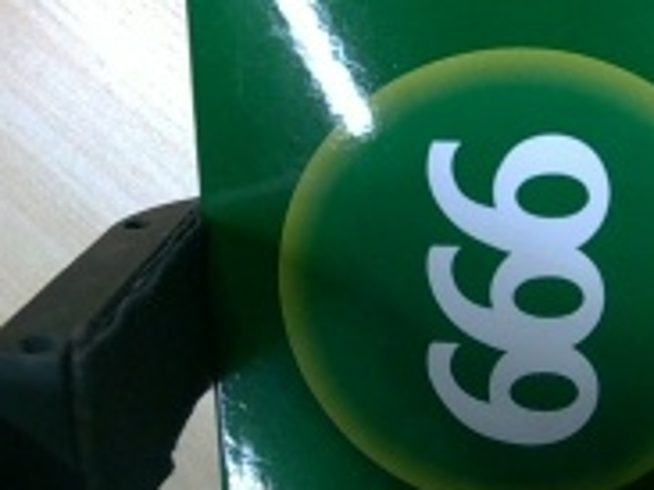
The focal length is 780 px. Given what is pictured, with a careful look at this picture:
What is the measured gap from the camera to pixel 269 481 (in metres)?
0.096

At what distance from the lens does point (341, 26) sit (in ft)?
0.256

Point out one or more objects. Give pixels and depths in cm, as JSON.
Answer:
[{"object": "green box", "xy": [527, 237], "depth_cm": 8.0}]

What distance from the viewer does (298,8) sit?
7.8cm

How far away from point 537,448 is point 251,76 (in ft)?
0.169

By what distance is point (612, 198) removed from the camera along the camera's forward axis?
0.253 feet

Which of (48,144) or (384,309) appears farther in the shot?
(48,144)

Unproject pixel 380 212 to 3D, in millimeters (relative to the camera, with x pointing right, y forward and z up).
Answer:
(6, 83, 3)

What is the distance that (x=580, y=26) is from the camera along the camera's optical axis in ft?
0.239

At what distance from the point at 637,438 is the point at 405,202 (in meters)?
0.037

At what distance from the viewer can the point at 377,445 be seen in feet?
0.298

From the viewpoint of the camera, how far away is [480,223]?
81mm

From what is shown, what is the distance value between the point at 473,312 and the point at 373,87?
0.026 meters

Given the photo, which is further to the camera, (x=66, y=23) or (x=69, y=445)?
(x=66, y=23)

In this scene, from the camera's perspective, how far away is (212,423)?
18.9 cm

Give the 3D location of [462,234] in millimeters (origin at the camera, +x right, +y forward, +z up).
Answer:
(15, 82, 1)
